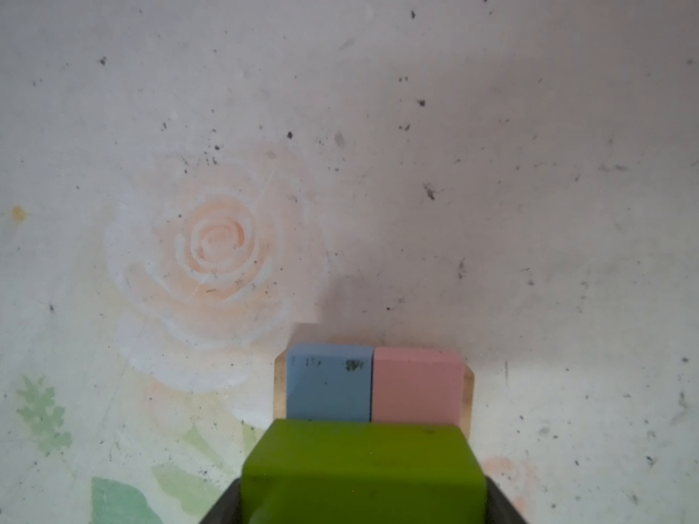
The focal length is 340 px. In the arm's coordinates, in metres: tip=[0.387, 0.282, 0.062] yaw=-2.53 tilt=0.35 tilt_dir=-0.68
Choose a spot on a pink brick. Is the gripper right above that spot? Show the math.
Pink brick: at (416, 376)
Going straight down, the gripper lands at: (357, 497)
Error right in the picture ≈ 0.017 m
Error up in the picture ≈ 0.026 m
Picture right, in the arm's axes = (cos(yaw), sin(yaw)) = (cos(-2.53), sin(-2.53)) = (-0.819, -0.574)
Picture up, in the arm's axes = (-sin(yaw), cos(yaw)) = (0.574, -0.819)
Move = error right × picture right + error up × picture up = 0.017 × (-0.819, -0.574) + 0.026 × (0.574, -0.819) = (0.001, -0.031) m
Target = tip + move = (0.387, 0.282) + (0.001, -0.031) = (0.388, 0.251) m
Distance to move = √(0.001² + (-0.031)²) = 0.031 m
Lined up (within 0.02 m)? 0.031 ≥ 0.02, so no
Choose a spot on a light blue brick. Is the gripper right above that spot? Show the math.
Light blue brick: at (329, 370)
Going straight down, the gripper lands at: (357, 497)
Error right in the picture ≈ -0.011 m
Error up in the picture ≈ 0.027 m
Picture right, in the arm's axes = (cos(yaw), sin(yaw)) = (cos(-2.53), sin(-2.53)) = (-0.819, -0.574)
Picture up, in the arm's axes = (-sin(yaw), cos(yaw)) = (0.574, -0.819)
Move = error right × picture right + error up × picture up = -0.011 × (-0.819, -0.574) + 0.027 × (0.574, -0.819) = (0.025, -0.016) m
Target = tip + move = (0.387, 0.282) + (0.025, -0.016) = (0.412, 0.266) m
Distance to move = √(0.025² + (-0.016)²) = 0.030 m
Lined up (within 0.02 m)? 0.030 ≥ 0.02, so no
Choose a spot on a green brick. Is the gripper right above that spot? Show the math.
Green brick: at (362, 500)
Going straight down, the gripper lands at: (357, 497)
Error right in the picture ≈ 0.002 m
Error up in the picture ≈ 0.007 m
Picture right, in the arm's axes = (cos(yaw), sin(yaw)) = (cos(-2.53), sin(-2.53)) = (-0.819, -0.574)
Picture up, in the arm's axes = (-sin(yaw), cos(yaw)) = (0.574, -0.819)
Move = error right × picture right + error up × picture up = 0.002 × (-0.819, -0.574) + 0.007 × (0.574, -0.819) = (0.002, -0.007) m
Target = tip + move = (0.387, 0.282) + (0.002, -0.007) = (0.389, 0.275) m
Distance to move = √(0.002² + (-0.007)²) = 0.007 m
Lined up (within 0.02 m)? 0.007 < 0.02, so yes
